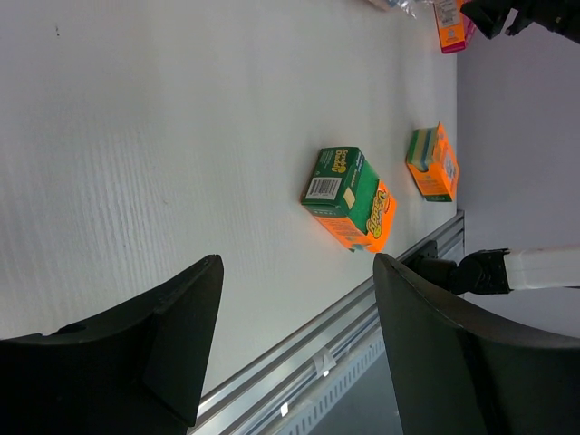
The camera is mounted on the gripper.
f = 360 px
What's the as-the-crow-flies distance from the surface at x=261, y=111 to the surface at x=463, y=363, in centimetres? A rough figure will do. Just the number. 29
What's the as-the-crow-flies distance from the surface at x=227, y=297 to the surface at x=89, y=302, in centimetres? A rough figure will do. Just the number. 11
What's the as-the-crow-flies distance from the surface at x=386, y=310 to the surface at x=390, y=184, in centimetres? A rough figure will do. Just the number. 42
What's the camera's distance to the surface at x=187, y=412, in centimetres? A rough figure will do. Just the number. 10
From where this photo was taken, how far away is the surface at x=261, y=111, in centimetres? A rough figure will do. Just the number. 32
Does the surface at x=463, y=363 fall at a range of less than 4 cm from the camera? no
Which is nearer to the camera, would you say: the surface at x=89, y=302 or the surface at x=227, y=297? surface at x=89, y=302
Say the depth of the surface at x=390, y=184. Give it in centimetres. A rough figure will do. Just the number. 53
